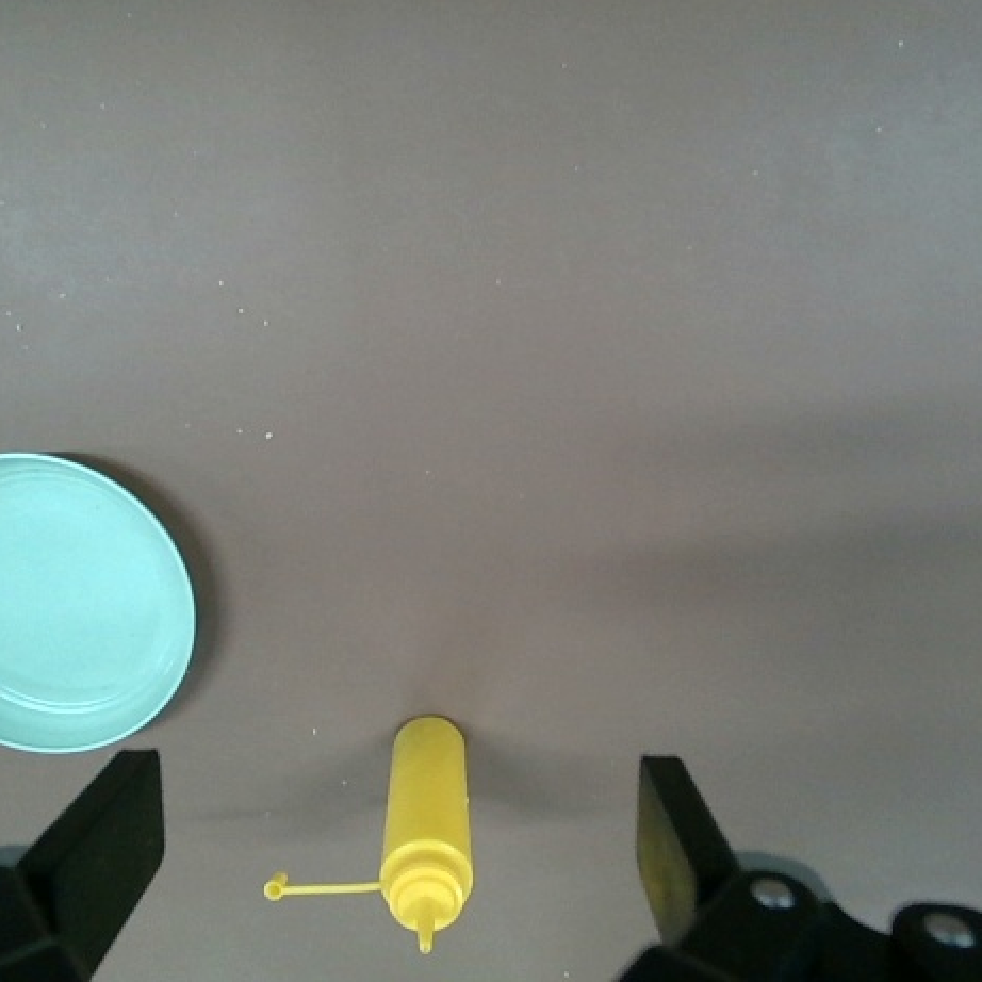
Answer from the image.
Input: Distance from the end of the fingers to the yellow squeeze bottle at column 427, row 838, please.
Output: 28.8 cm
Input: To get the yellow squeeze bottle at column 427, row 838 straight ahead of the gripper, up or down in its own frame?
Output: down
